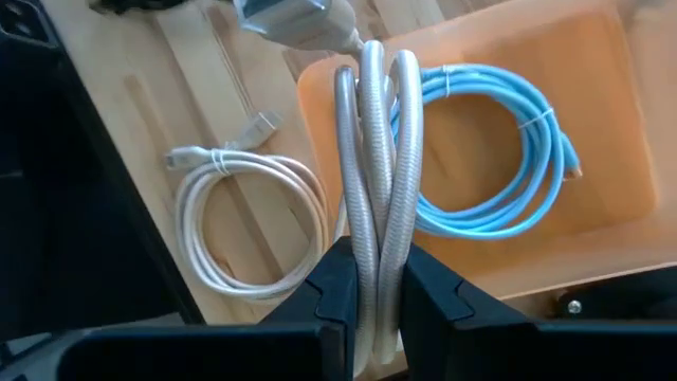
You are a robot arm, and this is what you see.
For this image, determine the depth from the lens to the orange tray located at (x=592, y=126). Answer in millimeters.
271
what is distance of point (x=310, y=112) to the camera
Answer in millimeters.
299
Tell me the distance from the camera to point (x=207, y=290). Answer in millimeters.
333
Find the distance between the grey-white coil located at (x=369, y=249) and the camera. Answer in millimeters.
86
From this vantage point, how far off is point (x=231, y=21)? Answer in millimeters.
298
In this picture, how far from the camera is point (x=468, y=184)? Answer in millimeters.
288
